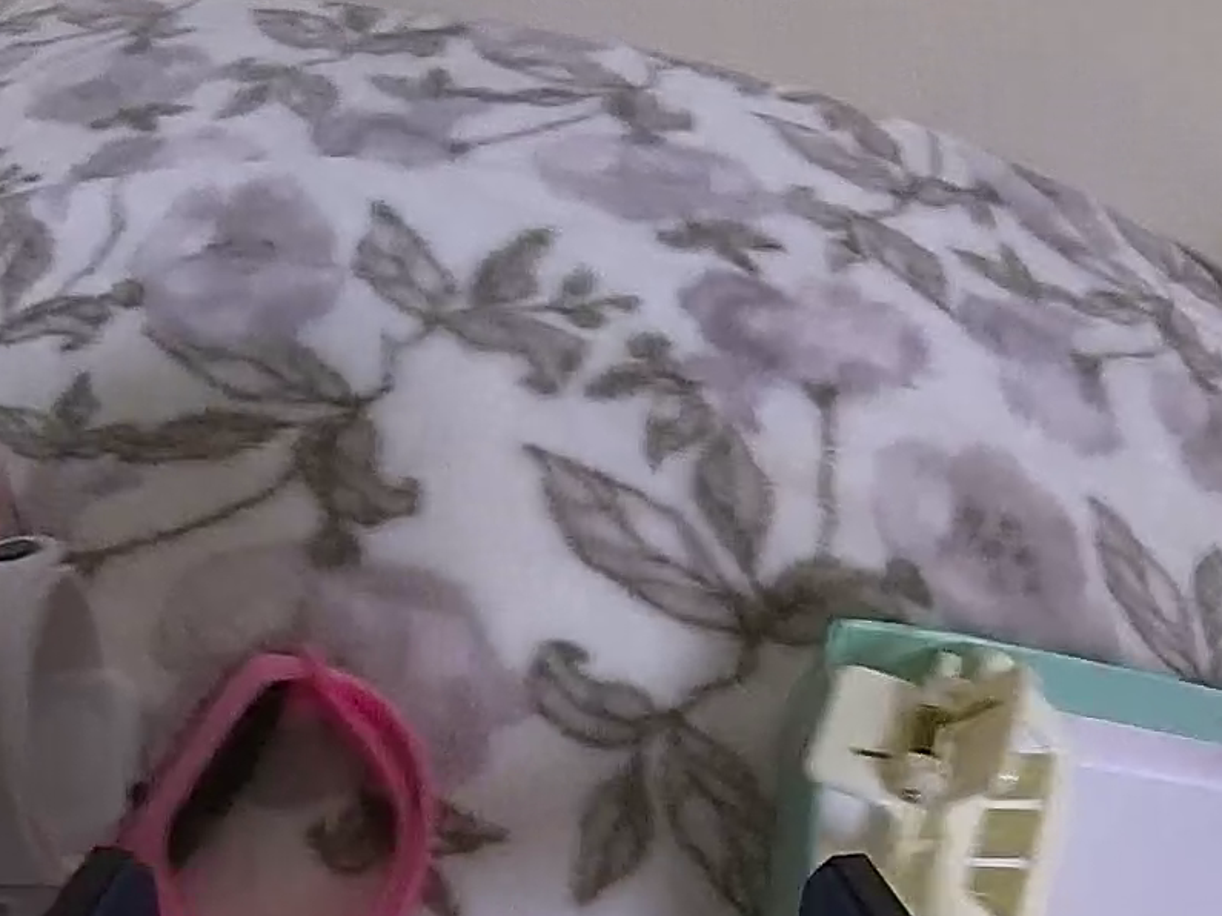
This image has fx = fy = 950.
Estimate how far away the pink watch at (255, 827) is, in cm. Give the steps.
Actual size ≈ 4.9 cm
Opposite edges: (152, 774), (414, 909)
Size in pixels = √((414 - 152)² + (909 - 774)²) = 295 px
Distance from the camera = focal length × actual size / size in pixels = 950 × 4.9 / 295 = 15.8 cm
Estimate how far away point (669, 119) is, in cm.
29.6
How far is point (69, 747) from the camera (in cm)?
16.3
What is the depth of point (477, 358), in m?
0.227
